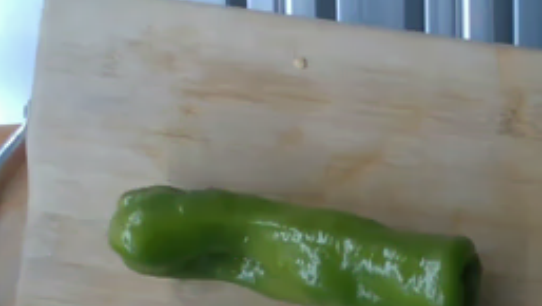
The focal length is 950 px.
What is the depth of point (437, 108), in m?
0.408
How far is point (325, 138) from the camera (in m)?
0.407
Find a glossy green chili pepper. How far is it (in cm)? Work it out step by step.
Pixel: (395, 279)
Opposite edges: (110, 224), (475, 300)
Apparent size = sqrt((475 - 110)^2 + (300 - 224)^2) = 373 px
Physical size ≈ 14.5 cm
Depth = focal length * physical size / apparent size = 950 * 14.5 / 373 = 36.9 cm
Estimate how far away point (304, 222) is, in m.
0.373
